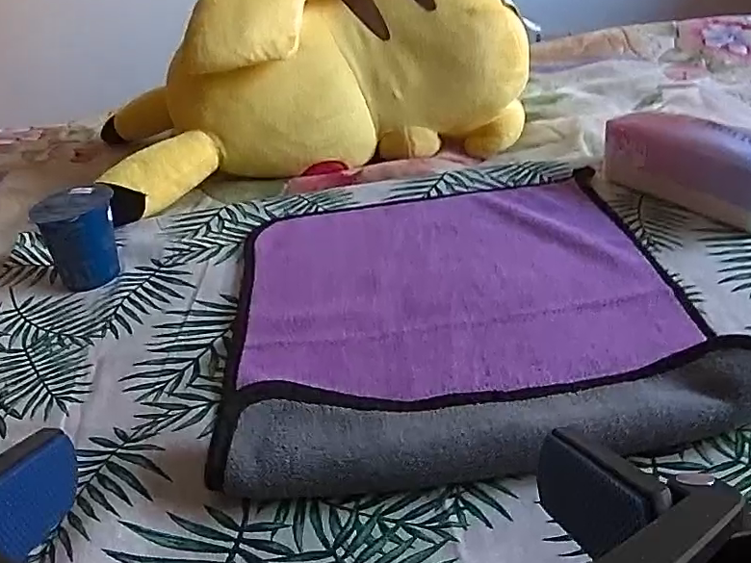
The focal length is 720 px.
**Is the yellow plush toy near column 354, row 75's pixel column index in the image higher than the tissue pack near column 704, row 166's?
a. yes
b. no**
b

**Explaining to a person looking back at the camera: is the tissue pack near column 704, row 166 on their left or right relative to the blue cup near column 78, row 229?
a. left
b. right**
a

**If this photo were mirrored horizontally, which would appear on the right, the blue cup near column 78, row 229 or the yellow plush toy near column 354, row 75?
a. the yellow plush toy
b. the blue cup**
b

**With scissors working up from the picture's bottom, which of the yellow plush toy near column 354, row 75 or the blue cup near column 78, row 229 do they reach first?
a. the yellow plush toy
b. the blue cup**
b

